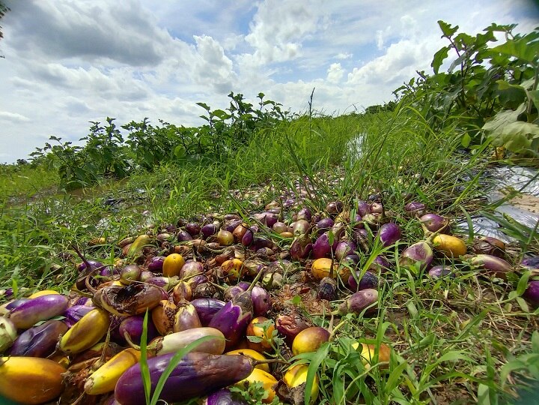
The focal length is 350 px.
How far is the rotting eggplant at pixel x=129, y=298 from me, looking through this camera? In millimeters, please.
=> Around 536 mm.
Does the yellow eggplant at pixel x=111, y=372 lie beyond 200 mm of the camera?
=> Yes.
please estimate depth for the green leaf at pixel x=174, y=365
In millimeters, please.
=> Around 400 mm.
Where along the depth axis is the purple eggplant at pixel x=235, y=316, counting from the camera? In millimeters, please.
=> Around 549 mm.
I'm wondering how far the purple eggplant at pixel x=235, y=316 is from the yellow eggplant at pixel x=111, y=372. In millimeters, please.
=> Around 185 mm.
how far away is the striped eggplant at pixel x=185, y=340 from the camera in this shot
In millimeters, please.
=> Around 481 mm.
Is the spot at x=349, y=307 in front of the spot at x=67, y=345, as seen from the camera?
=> No.
